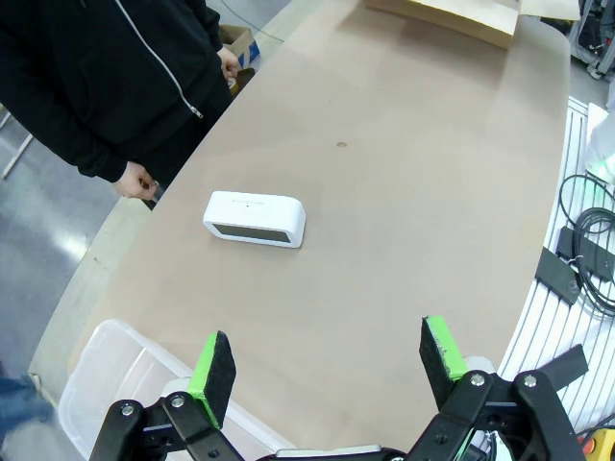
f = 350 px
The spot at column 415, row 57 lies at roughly 60 cm from the camera.
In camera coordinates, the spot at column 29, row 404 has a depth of 124 cm.
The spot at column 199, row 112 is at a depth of 69 cm.
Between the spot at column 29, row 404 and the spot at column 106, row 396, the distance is 155 cm.
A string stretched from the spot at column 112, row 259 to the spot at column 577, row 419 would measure 191 cm.
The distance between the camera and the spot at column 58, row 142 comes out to 52 cm.
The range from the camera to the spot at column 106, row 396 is 43 cm.
